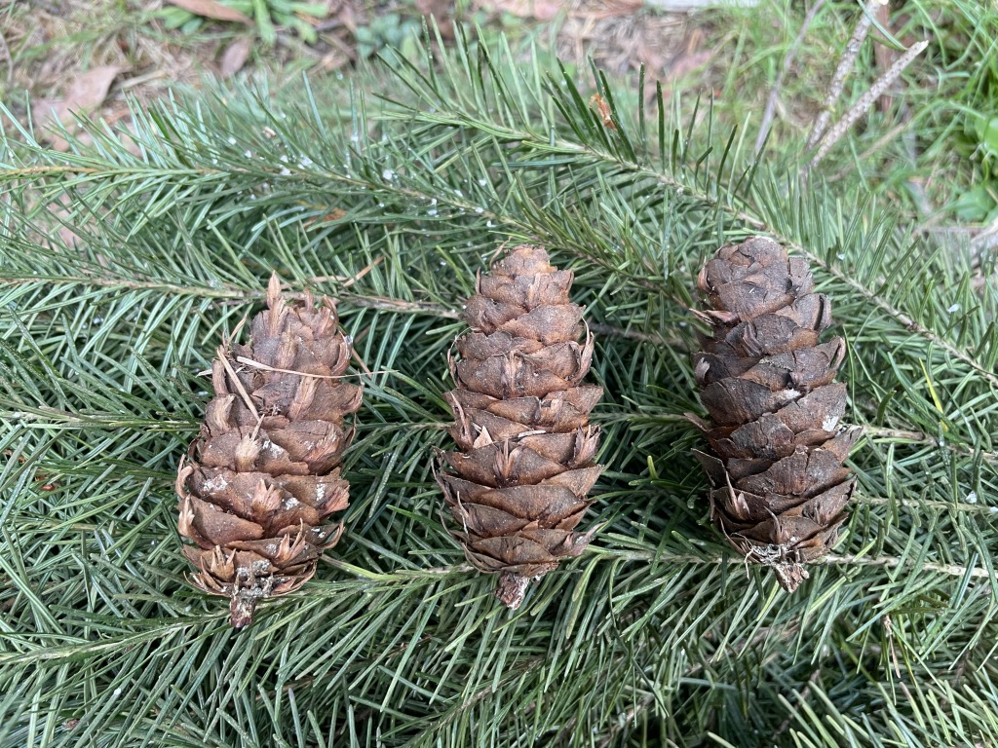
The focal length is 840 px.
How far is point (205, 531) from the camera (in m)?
0.13
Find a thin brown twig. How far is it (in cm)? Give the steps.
Location: (866, 101)
Endpoints: (807, 168), (925, 39)
Size in pixels = sqrt((925 - 807)**2 + (168 - 39)**2) = 175 px
Real size ~ 3.9 cm
Distance from the camera = focal length * real size / size in pixels = 840 * 3.9 / 175 = 18.7 cm
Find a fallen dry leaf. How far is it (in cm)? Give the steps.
Location: (74, 102)
Endpoints: (43, 130), (116, 67)
Size in pixels = sqrt((116 - 43)**2 + (130 - 67)**2) = 96 px
Real size ~ 3.1 cm
Distance from the camera = focal length * real size / size in pixels = 840 * 3.1 / 96 = 27.1 cm
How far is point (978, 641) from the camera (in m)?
0.16
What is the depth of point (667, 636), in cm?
15.0
